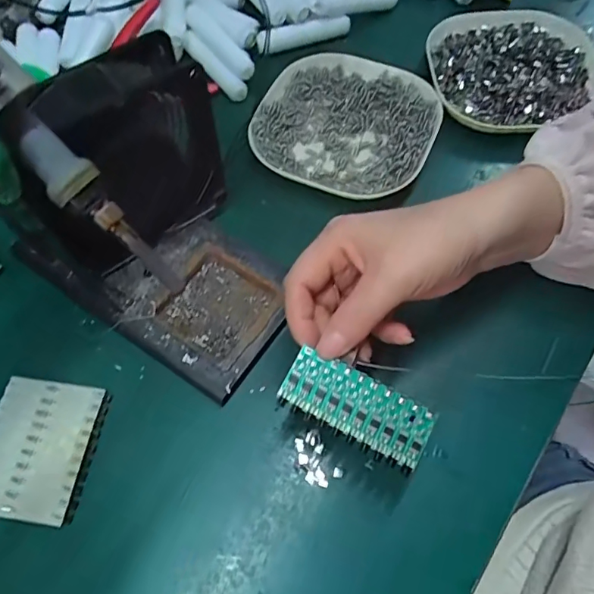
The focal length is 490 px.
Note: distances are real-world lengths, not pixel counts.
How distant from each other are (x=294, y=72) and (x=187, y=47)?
4.11 inches

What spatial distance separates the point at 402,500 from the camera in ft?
0.944

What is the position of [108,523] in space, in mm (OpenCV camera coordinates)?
(-125, 150, 327)

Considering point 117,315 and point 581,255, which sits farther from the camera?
point 117,315

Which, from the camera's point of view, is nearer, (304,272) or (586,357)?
(304,272)

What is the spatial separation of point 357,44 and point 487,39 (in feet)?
0.427

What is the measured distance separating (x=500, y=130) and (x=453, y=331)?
17.9cm

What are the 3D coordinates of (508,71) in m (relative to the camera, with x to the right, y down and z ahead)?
(0.185, -0.198, 0.433)

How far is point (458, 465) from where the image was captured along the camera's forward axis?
29.2cm

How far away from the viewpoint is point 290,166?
39.1 centimetres

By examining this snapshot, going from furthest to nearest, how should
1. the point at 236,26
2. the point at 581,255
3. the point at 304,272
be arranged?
1. the point at 236,26
2. the point at 581,255
3. the point at 304,272

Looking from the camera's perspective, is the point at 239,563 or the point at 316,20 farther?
the point at 316,20

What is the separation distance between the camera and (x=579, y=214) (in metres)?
0.287

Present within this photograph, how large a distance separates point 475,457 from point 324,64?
0.343 meters

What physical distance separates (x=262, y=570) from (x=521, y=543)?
0.215 m

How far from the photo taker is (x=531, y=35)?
0.450 m

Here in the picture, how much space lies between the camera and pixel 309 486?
292 millimetres

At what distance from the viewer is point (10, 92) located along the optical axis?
18.9 cm

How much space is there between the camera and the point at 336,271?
282 mm

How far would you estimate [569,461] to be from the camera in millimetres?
467

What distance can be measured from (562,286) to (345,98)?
0.753ft

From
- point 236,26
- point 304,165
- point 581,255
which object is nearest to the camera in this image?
point 581,255

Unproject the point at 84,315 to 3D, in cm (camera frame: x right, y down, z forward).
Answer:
(-15.0, 1.3, 34.8)
